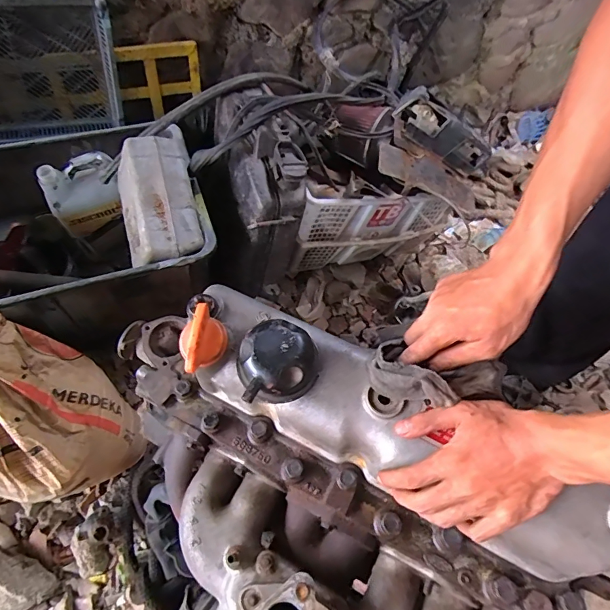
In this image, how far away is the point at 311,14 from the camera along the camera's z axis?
1.051 m

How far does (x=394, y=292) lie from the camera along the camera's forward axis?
1273 mm

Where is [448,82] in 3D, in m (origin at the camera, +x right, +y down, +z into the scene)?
(0.452, -0.710, 1.360)

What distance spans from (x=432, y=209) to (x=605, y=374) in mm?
641

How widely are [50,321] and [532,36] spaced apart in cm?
156.5

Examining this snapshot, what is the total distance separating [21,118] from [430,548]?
3.514ft

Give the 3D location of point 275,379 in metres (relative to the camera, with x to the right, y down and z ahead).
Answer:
(-0.029, 0.069, 0.392)

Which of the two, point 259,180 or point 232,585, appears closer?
point 232,585

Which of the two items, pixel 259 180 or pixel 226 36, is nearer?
pixel 259 180

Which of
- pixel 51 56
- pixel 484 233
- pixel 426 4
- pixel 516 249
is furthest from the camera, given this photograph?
pixel 484 233

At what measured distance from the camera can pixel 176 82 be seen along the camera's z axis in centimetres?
98.6

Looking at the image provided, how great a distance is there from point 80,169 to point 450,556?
37.21 inches

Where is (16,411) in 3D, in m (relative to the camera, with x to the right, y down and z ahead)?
(-0.467, 0.171, 0.641)

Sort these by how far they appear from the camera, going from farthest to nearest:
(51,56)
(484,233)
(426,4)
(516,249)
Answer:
(484,233), (426,4), (51,56), (516,249)

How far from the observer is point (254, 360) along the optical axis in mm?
398

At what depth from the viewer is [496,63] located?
4.478 feet

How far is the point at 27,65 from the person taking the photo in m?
0.803

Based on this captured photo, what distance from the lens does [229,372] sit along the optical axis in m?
0.453

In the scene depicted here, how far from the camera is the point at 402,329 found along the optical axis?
55.6cm

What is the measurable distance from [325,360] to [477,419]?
0.149 metres

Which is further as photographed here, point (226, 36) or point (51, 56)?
point (226, 36)

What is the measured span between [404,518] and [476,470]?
13.5cm

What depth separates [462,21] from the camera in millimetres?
1201
